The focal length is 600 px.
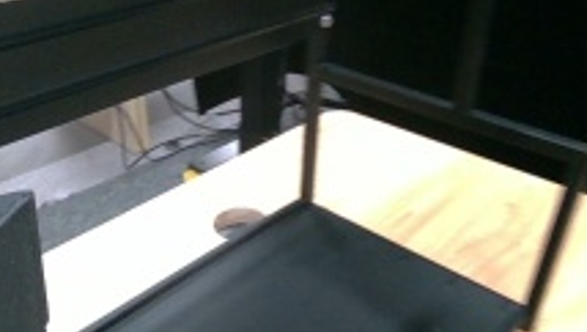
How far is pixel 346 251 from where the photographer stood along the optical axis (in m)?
0.481

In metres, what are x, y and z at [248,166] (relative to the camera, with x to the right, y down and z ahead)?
(-0.048, 0.000, 0.616)

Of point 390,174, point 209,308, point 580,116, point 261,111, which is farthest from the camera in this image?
point 261,111

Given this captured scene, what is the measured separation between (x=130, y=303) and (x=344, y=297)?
15.3cm

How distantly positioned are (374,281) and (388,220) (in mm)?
95

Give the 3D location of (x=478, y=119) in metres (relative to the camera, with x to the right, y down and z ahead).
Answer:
(0.115, -0.029, 0.380)

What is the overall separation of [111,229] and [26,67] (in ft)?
0.930

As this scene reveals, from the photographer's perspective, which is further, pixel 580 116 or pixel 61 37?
pixel 580 116

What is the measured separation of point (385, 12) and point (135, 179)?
1.107 metres

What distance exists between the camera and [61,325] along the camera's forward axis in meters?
0.408

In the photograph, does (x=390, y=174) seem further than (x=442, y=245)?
Yes

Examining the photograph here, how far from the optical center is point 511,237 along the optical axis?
0.520 metres

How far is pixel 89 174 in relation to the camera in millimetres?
1866

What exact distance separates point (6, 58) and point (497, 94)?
75.9 centimetres

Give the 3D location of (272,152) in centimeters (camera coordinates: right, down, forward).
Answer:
(-2.3, -1.4, 64.1)

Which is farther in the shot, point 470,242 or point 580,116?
point 580,116

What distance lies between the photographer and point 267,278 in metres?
0.447

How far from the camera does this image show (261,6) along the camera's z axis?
35.2cm

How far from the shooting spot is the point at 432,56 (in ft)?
3.246

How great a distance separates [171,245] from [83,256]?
7.2cm

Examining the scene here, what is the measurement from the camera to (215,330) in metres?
0.398

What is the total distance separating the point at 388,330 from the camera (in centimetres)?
40.8

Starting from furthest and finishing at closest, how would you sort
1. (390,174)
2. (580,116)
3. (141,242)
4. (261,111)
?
1. (261,111)
2. (580,116)
3. (390,174)
4. (141,242)
